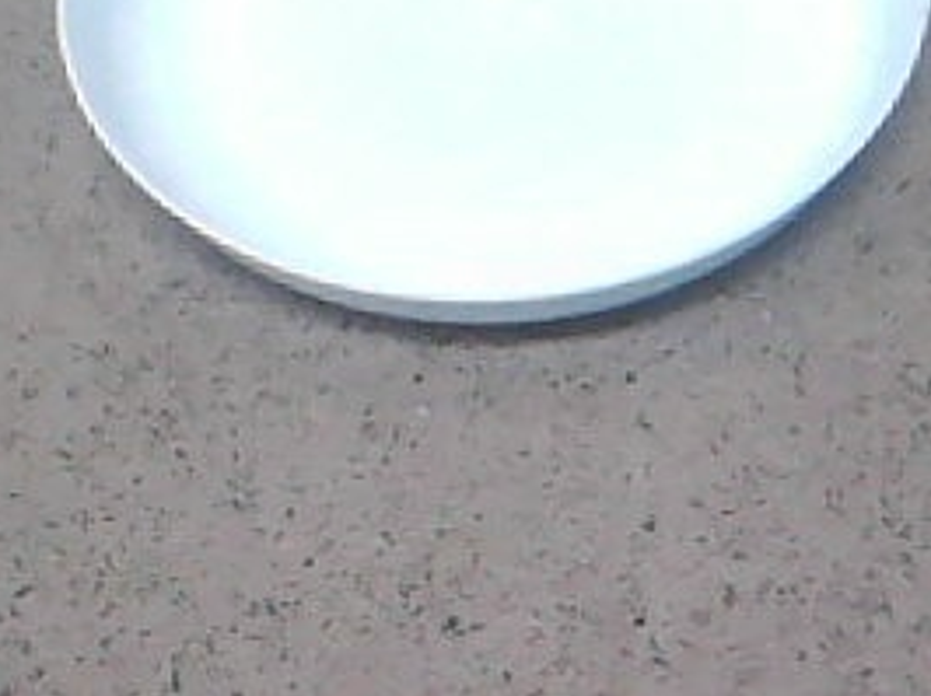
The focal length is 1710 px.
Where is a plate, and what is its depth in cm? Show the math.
Pixel: (484, 8)
Edges: (61, 8), (929, 8)
Apparent size = 929 - 61 = 868 px
Actual size ≈ 18.3 cm
Depth = focal length * actual size / apparent size = 1710 * 18.3 / 868 = 36.1 cm
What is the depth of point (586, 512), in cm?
31.8
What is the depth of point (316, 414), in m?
0.332
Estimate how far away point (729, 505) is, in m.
0.317
